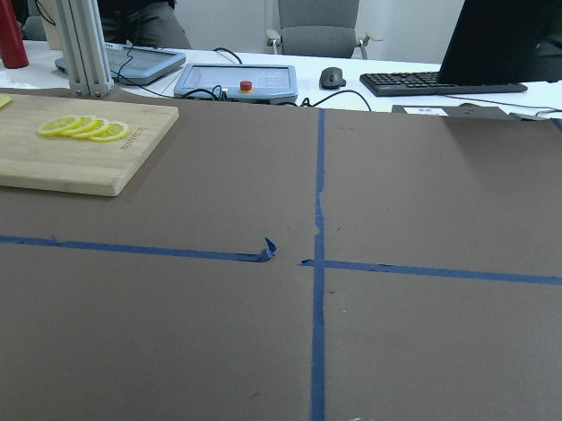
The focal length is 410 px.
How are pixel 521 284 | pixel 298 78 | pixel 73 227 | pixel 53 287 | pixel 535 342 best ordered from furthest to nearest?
1. pixel 298 78
2. pixel 73 227
3. pixel 521 284
4. pixel 53 287
5. pixel 535 342

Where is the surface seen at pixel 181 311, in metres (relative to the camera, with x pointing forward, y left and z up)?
(0.354, 0.085, -0.086)

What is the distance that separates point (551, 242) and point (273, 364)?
13.37 inches

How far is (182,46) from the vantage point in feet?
5.133

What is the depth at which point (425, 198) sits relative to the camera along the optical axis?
511mm

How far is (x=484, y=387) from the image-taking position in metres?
0.307

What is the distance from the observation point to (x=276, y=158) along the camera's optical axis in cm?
58.0

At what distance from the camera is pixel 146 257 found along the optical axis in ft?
1.332

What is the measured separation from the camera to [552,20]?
0.716 meters

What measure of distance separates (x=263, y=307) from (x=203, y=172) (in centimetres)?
24.1

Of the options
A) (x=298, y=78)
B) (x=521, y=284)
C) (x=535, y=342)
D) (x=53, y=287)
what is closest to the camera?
(x=535, y=342)

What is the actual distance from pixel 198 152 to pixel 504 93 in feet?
3.053

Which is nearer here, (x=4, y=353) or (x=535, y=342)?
(x=4, y=353)

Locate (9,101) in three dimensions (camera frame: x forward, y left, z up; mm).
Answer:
(653, 427, 171)

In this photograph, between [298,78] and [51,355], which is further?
[298,78]

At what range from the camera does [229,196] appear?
49.7 cm

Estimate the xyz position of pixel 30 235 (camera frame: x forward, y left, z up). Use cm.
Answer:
(42.7, 25.7, -2.5)

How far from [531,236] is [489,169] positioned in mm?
149

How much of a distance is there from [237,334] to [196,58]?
1.086m

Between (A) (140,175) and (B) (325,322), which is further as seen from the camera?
(A) (140,175)

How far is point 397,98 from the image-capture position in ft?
3.478

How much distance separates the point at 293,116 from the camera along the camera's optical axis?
696mm

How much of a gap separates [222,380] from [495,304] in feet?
0.821
